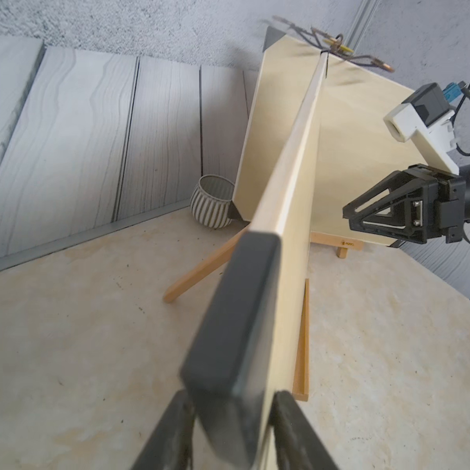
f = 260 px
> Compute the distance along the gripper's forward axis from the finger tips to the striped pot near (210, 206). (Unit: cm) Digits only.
41.4
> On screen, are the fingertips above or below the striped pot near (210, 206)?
below
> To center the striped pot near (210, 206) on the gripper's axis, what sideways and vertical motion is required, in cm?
2.7 left, 6.9 down
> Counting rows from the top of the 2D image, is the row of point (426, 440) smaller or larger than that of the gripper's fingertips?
larger
